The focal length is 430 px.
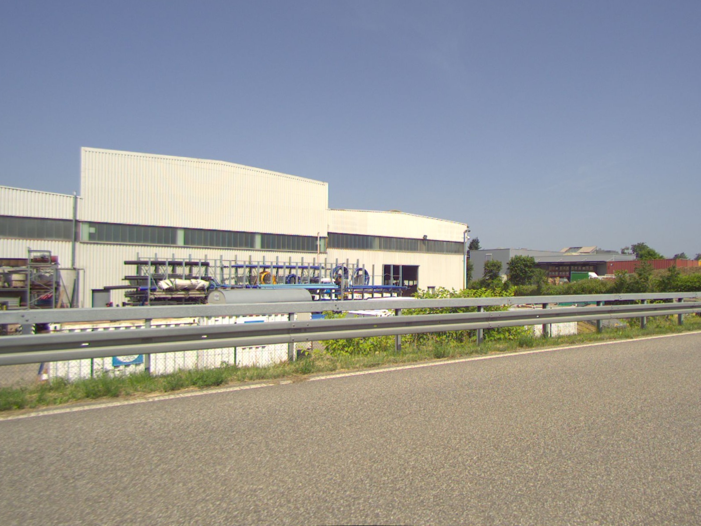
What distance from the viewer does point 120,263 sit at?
109ft

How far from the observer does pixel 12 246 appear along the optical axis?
98.4ft

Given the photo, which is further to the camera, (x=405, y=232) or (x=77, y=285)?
(x=405, y=232)

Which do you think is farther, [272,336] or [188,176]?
[188,176]

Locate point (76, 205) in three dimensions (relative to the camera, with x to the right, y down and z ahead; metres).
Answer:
(-19.64, -3.96, 31.88)

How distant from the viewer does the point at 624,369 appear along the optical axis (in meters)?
6.13

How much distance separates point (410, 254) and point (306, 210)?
13538 millimetres

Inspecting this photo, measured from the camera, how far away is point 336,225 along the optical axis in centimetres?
4330

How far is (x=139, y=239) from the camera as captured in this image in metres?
34.0

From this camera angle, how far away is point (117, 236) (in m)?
33.3

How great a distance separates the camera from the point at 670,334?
9.42 metres

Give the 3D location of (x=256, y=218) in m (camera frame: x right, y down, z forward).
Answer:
(-8.35, -3.77, 38.99)

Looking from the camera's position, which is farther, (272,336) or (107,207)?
(107,207)

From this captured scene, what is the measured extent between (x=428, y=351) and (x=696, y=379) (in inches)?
144

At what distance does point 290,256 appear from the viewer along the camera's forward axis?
40661mm

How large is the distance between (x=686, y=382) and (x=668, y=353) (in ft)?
7.04

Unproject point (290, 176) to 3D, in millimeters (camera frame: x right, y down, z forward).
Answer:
(-5609, -7742, 40749)

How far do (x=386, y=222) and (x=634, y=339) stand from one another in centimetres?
3840

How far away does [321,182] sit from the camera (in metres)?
42.5

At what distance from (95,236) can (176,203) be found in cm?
623

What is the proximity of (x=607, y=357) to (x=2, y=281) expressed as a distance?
3528 centimetres

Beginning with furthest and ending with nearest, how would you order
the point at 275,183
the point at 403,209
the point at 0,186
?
1. the point at 403,209
2. the point at 275,183
3. the point at 0,186

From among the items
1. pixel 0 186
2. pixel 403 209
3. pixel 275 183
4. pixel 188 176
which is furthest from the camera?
pixel 403 209
